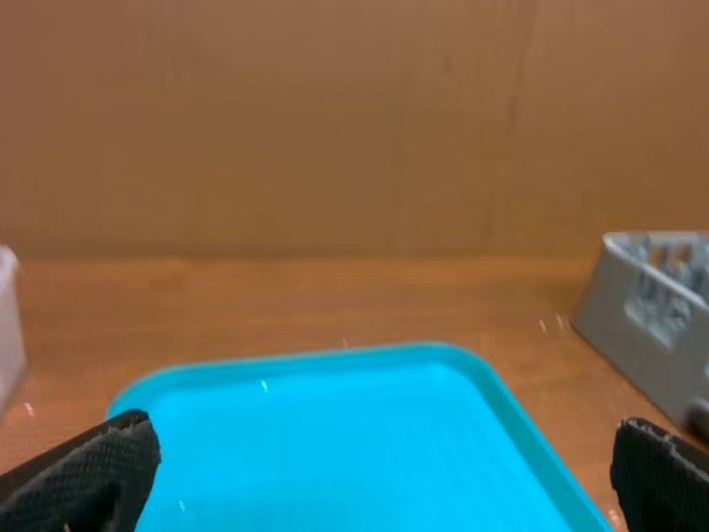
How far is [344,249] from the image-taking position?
0.640 metres

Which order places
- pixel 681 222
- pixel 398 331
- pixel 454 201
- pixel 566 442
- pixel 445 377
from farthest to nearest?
pixel 681 222
pixel 454 201
pixel 398 331
pixel 445 377
pixel 566 442

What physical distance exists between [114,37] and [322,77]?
8.14 inches

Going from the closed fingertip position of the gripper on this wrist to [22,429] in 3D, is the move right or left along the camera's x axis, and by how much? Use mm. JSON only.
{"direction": "left", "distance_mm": 236}

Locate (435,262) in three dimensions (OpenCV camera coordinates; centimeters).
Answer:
(10.9, -0.5, 63.9)

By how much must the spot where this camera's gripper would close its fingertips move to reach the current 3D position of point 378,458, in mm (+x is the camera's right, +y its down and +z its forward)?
(12, 102, 242)

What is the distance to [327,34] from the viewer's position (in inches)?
20.24

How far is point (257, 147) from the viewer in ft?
1.829

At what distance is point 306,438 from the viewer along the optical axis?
0.352 m

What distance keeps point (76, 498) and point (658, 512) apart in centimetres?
9.4

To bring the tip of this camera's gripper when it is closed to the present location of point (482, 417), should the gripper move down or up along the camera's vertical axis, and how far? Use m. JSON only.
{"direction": "down", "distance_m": 0.088}

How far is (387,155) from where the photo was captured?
23.27 inches

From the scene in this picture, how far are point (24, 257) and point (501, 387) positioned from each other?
1.770 feet

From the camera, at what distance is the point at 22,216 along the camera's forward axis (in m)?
0.548

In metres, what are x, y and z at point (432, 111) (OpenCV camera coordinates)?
(0.095, -0.187, 0.575)

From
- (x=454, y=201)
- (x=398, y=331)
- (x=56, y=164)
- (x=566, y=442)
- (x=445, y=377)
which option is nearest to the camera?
(x=566, y=442)

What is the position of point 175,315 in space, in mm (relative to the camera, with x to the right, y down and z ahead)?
(-176, 49, 486)

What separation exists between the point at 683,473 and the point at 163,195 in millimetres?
574

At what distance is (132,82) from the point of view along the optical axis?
0.504 meters

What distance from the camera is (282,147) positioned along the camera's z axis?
0.563m

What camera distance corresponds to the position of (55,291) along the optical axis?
1.681 ft

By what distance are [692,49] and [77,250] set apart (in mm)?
811

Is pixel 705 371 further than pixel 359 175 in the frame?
No

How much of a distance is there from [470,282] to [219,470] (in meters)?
0.375

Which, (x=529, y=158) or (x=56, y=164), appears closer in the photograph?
(x=56, y=164)

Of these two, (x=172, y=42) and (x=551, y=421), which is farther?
(x=172, y=42)

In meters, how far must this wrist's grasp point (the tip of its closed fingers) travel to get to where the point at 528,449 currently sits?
0.296
